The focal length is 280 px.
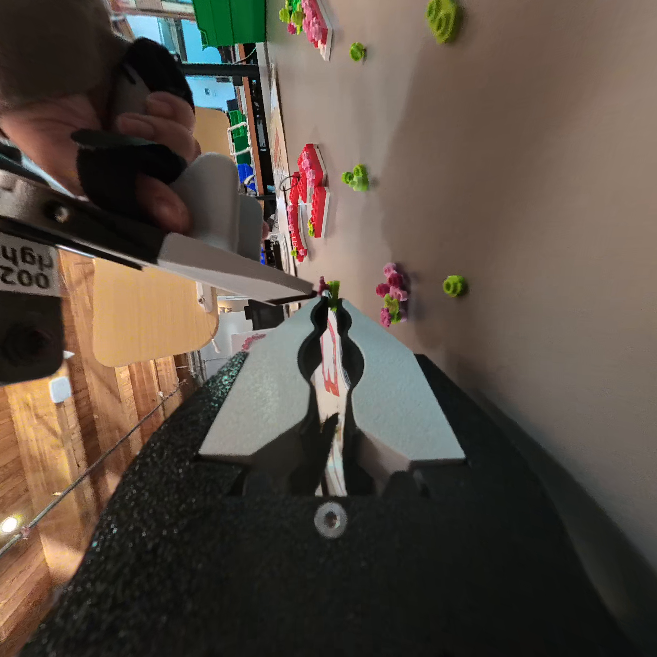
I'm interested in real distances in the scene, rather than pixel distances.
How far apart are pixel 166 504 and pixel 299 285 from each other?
0.093 m

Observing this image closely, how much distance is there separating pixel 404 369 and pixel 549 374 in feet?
0.121

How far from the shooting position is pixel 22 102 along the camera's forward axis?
124 mm

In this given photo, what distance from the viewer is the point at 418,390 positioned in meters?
0.082

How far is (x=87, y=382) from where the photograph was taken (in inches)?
155.69

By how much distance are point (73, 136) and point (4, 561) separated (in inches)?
169.09

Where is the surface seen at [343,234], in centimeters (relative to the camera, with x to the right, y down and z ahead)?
(1.1, -7.3, 21.5)

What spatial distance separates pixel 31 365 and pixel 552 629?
0.224 meters

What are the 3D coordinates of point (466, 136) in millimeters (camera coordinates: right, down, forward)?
(43, -60, 86)

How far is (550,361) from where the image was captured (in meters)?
0.070

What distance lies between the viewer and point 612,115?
0.171 ft

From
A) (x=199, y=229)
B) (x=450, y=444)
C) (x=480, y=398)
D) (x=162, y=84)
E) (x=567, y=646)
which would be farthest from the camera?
(x=162, y=84)

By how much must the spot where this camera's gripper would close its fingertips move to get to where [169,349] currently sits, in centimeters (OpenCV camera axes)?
(-28.0, 5.2, 33.2)

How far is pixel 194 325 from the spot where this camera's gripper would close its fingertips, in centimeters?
41.1

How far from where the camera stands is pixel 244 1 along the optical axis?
39.8 cm

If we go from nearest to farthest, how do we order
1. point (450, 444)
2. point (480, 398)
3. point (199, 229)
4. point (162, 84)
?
point (450, 444) → point (480, 398) → point (199, 229) → point (162, 84)

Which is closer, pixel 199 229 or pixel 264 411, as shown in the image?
pixel 264 411

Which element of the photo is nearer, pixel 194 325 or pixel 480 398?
pixel 480 398

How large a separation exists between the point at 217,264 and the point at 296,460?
86 millimetres

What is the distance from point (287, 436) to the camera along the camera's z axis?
0.068 m

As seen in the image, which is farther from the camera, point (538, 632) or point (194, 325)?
point (194, 325)

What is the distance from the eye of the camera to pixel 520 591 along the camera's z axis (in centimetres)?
4.2

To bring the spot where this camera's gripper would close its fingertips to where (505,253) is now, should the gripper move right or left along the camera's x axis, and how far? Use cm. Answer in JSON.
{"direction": "right", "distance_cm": 5.0}

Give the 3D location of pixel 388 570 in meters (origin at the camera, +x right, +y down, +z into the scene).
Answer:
(0.009, 0.039, 0.044)

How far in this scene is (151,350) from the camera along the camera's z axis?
48.7cm

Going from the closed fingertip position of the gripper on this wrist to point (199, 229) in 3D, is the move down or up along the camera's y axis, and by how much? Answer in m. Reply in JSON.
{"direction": "up", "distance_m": 0.030}

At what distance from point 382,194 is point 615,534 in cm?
14.7
